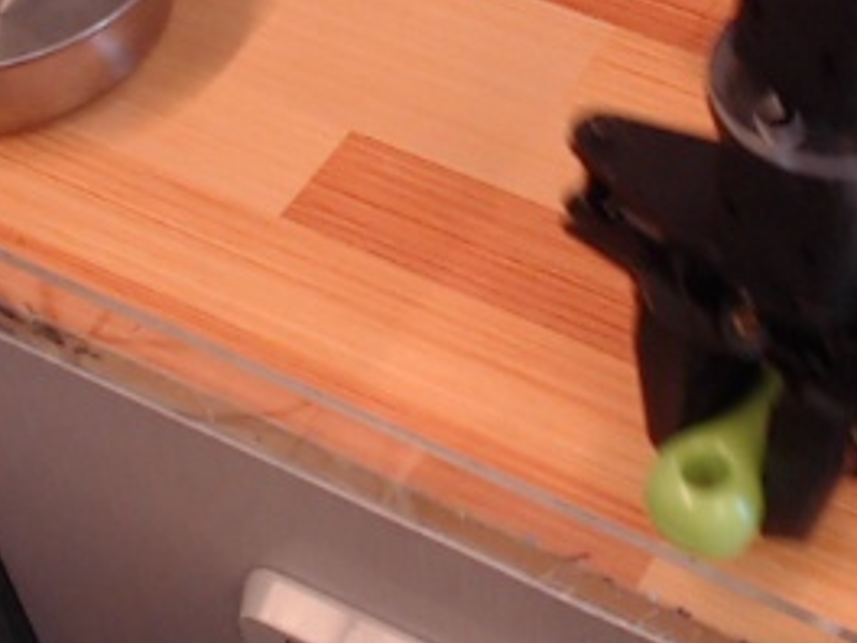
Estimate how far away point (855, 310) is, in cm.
34.6
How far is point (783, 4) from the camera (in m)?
0.30
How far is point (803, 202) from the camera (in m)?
0.33
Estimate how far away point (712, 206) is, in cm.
34.5
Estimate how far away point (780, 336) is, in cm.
36.4
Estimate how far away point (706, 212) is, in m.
0.36
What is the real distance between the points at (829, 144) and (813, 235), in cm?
2.4
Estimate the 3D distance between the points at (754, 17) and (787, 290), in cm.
5.7
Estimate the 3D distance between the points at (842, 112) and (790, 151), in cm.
1.2
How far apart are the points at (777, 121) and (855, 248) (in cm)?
3.0
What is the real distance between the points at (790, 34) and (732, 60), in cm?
1.9
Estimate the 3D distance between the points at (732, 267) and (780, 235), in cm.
1.8
